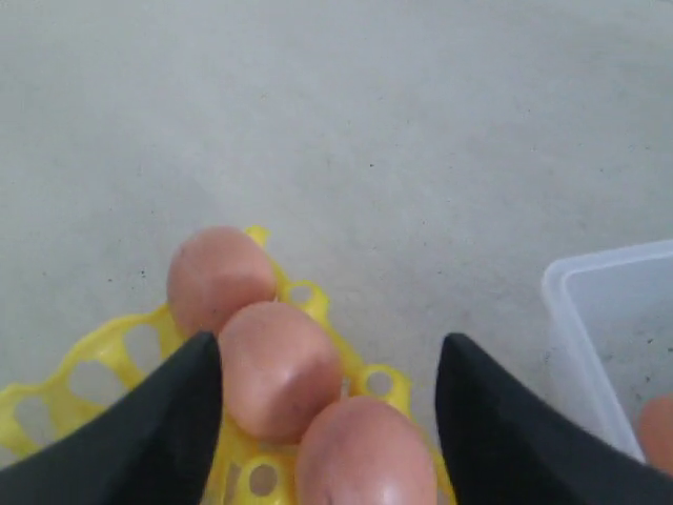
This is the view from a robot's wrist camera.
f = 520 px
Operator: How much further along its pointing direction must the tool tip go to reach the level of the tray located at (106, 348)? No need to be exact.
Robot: 0.09 metres
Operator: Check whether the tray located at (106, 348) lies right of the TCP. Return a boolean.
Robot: False
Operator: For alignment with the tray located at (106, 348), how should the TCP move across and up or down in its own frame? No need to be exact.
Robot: Left by 0.10 metres and down by 0.05 metres
